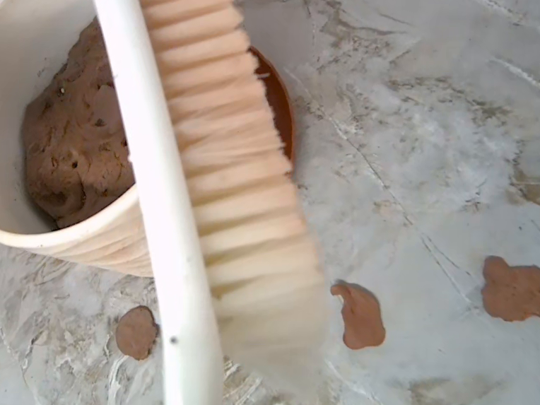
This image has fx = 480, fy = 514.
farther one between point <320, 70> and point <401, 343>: point <320, 70>
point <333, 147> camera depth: 400 mm
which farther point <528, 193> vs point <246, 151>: point <528, 193>
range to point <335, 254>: 378 mm
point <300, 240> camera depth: 95 mm
